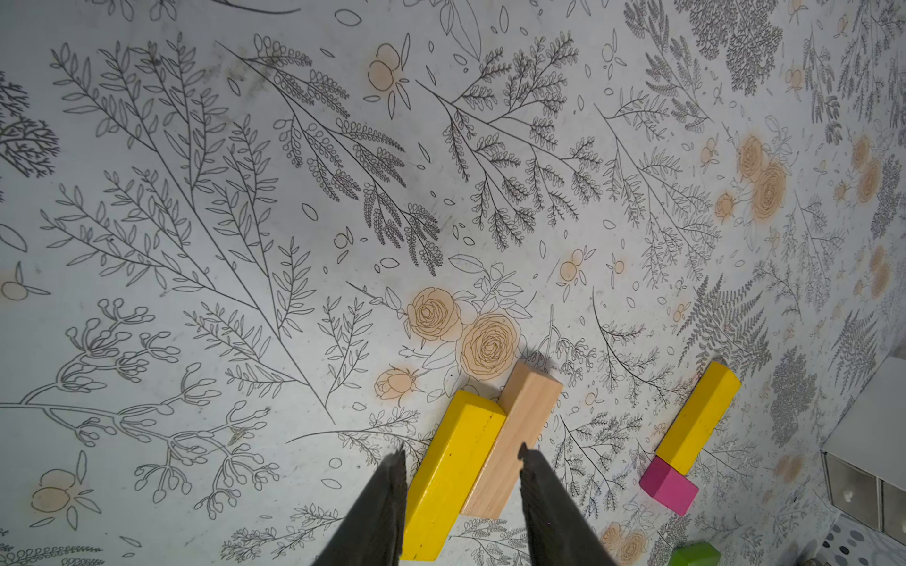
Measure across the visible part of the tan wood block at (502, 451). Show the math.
True span ≈ 9.3 cm
Opposite edges: (471, 516), (542, 371)
Span in pixels = √((542 − 471)² + (516 − 371)²) = 161 px
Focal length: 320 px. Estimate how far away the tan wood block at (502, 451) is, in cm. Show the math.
Distance = focal length × true span / span in pixels = 320 × 9.3 / 161 = 18.5 cm
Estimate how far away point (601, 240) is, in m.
0.201
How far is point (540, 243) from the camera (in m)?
0.184
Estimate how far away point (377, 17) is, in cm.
13.0
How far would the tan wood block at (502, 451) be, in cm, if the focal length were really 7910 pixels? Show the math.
Distance = focal length × true span / span in pixels = 7910 × 9.3 / 161 = 456.9 cm
